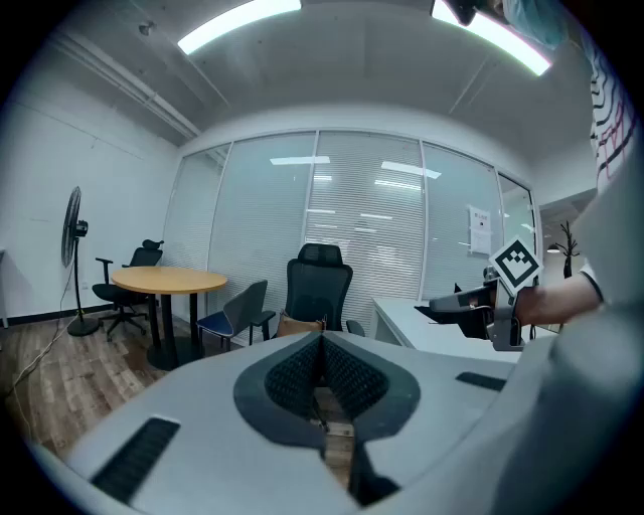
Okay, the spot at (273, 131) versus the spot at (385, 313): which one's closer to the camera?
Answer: spot at (385, 313)
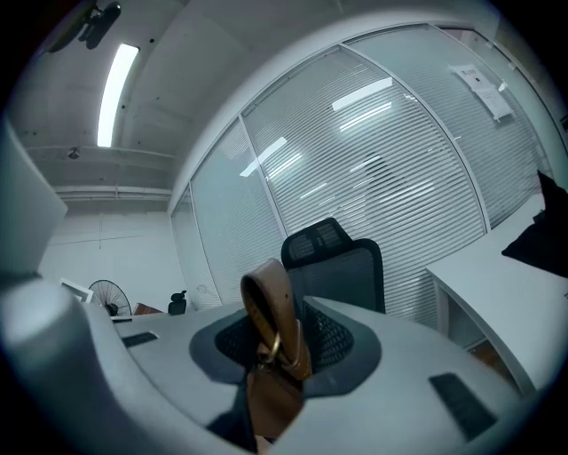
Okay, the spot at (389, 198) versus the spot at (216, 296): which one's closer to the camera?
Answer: spot at (389, 198)
